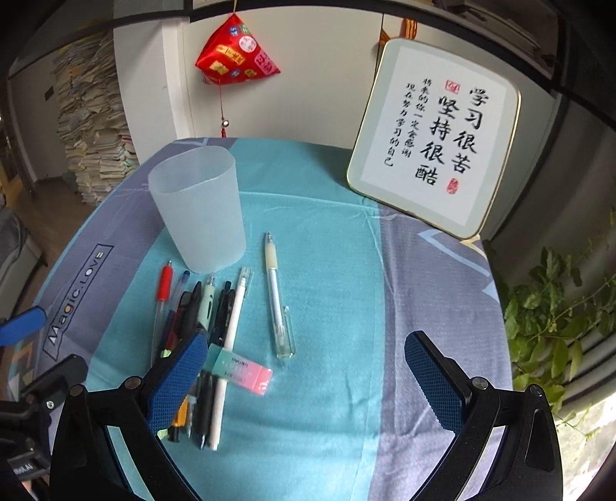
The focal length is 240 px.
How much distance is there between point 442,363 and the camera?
0.075m

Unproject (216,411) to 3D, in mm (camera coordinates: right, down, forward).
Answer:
(-63, 103, 133)

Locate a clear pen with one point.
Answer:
[277, 296]

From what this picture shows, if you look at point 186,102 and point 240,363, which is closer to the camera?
point 240,363

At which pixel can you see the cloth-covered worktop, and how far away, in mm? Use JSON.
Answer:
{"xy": [330, 269], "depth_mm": 224}

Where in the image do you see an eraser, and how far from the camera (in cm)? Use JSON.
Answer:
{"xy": [241, 372], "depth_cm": 14.7}

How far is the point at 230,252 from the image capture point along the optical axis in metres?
0.209

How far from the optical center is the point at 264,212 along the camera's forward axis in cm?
26.8

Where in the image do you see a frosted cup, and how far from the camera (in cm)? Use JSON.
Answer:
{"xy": [198, 210], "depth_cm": 15.7}

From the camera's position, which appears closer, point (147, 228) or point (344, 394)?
point (344, 394)

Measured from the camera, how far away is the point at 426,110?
0.221 metres

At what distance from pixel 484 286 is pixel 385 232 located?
5.43 inches

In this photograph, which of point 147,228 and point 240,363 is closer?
point 240,363

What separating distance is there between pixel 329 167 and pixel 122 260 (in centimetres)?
31.6

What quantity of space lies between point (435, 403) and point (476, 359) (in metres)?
0.149

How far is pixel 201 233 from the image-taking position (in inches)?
6.90

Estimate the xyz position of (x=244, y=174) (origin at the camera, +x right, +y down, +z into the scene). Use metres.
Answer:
(-0.090, -0.129, 0.320)

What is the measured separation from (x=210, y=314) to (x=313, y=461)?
0.139 meters

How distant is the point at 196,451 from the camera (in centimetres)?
11.5

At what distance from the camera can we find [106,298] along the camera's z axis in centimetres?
18.2

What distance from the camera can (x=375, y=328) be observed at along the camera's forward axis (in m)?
0.188
